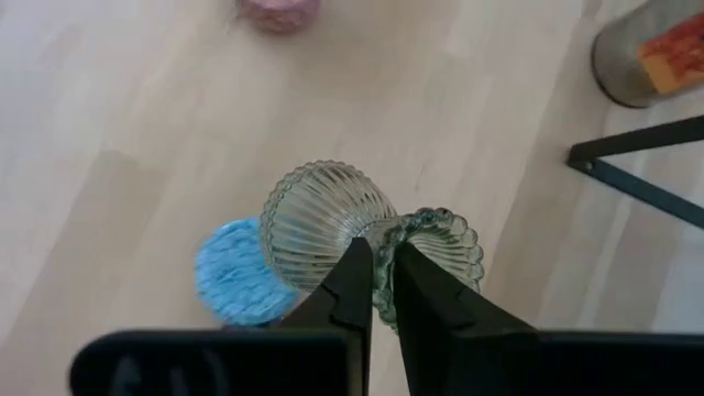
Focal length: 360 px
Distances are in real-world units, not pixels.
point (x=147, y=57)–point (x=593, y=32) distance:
0.34m
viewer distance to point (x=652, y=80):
0.24m
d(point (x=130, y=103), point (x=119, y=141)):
0.03m
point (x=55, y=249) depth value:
0.23m
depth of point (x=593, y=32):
0.29m
